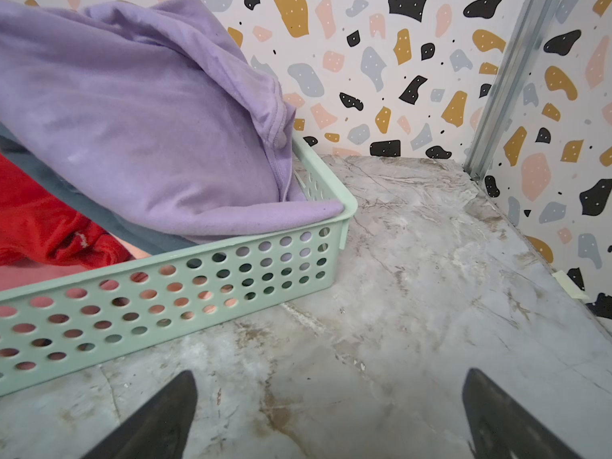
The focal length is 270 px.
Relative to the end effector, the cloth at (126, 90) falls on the left.
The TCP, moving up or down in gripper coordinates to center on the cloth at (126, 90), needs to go 8.4 cm up.
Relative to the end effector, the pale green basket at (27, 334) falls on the left.
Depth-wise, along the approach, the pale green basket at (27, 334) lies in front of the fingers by 5.1 cm.
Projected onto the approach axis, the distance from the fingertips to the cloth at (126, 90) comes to 12.4 cm.
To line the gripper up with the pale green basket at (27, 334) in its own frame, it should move 16.9 cm left and 3.0 cm down.
